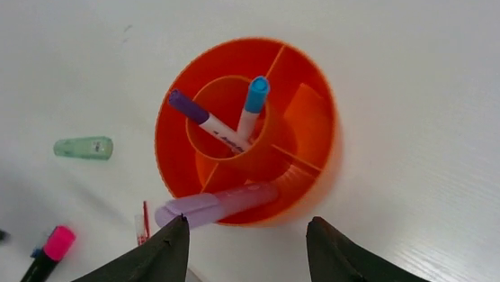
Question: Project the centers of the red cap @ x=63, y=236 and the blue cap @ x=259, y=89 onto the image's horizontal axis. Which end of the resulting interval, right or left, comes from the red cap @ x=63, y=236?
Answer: left

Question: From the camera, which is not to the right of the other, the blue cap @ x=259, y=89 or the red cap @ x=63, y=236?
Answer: the red cap

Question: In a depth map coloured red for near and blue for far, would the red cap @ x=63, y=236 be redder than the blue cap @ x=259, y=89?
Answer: no

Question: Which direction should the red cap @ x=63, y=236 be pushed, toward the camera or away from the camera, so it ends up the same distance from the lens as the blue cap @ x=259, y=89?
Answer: toward the camera

